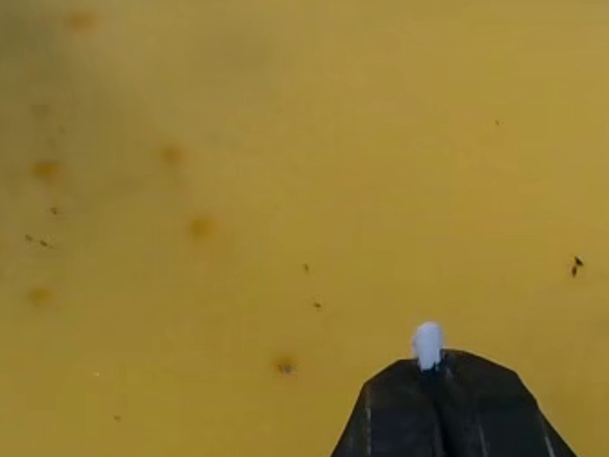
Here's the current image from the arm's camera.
- closer one? point column 403, row 429 / point column 253, row 351
- Point column 403, row 429 is in front.
- closer one? point column 129, row 130 / point column 244, row 320
- Point column 244, row 320 is in front.
- closer one? point column 297, row 326 / point column 116, row 181
- Point column 297, row 326 is in front.
- What's the range from the camera to point column 196, row 62? In millimetres, please.
- 165 mm or so.
